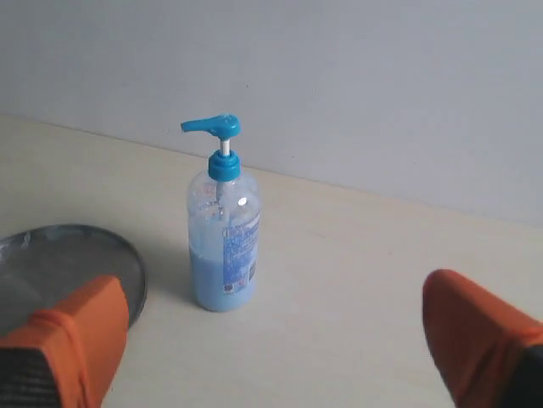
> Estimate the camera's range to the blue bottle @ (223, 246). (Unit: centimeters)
Around 47.8 cm.
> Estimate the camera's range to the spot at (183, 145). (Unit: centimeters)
Around 82.6 cm.
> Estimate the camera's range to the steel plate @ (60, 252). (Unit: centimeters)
Around 60.8 cm.
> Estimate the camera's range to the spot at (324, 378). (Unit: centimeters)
Around 49.3 cm.
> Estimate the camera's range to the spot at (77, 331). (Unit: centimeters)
Around 8.6 cm.
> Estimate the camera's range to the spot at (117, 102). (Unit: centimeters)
Around 80.3 cm.
